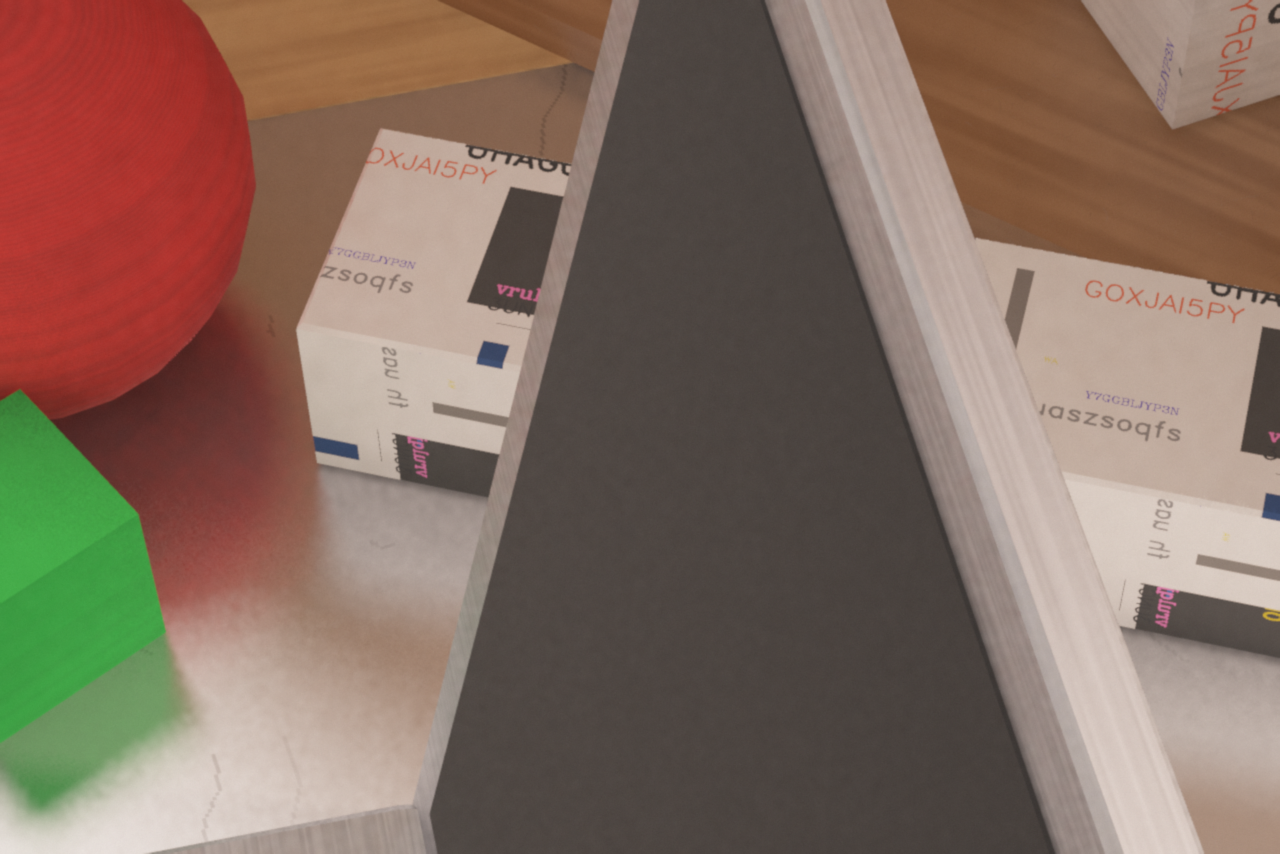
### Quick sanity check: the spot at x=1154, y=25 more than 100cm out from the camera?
Nope

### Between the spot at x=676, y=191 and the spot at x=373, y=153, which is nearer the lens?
spot at x=676, y=191

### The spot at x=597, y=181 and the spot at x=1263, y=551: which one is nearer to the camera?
spot at x=597, y=181

